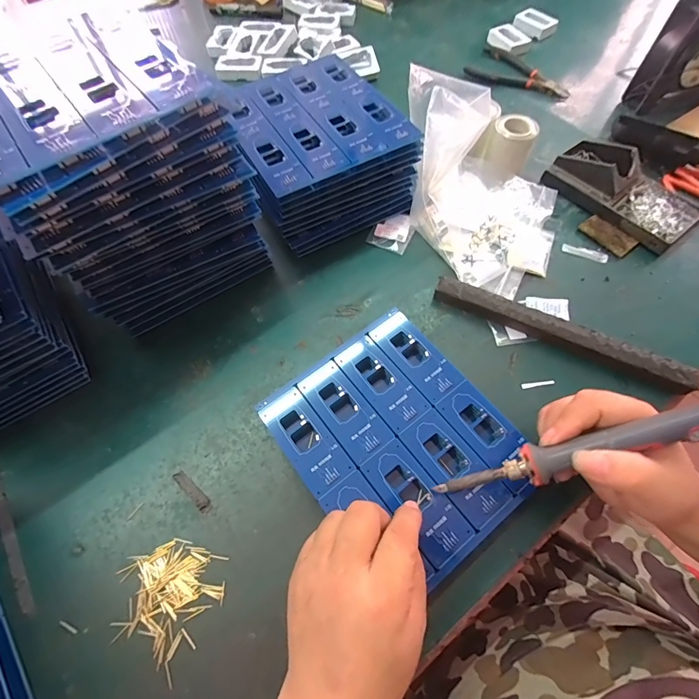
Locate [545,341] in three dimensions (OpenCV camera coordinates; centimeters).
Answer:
(18.9, -0.8, 35.8)

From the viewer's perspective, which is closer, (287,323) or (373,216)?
(287,323)

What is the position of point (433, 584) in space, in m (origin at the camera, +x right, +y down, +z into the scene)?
(0.059, 0.167, 0.264)

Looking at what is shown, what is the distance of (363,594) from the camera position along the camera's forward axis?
0.20 metres

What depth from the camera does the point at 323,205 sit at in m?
0.39

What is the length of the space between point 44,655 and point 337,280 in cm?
38.3

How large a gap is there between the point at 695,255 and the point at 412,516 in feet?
1.39

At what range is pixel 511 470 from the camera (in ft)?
0.84

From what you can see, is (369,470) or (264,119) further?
(264,119)

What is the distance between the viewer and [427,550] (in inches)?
10.72

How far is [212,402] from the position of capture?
1.131 ft

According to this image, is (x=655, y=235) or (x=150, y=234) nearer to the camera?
(x=150, y=234)

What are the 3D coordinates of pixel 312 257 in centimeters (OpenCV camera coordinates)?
(-4.2, -10.3, 41.6)

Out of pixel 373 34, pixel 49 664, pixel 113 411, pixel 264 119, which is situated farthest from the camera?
pixel 373 34

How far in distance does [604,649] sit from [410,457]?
0.20 m

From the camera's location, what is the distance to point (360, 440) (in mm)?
308

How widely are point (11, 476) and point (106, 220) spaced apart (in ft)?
0.80

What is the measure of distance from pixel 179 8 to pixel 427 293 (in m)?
0.77

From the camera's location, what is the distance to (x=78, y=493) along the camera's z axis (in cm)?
31.4

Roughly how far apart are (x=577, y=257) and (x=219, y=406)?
0.41m

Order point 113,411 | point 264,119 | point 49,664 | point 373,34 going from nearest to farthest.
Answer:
point 49,664 → point 113,411 → point 264,119 → point 373,34

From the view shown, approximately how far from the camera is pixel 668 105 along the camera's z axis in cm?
51.4

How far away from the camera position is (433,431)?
12.21 inches
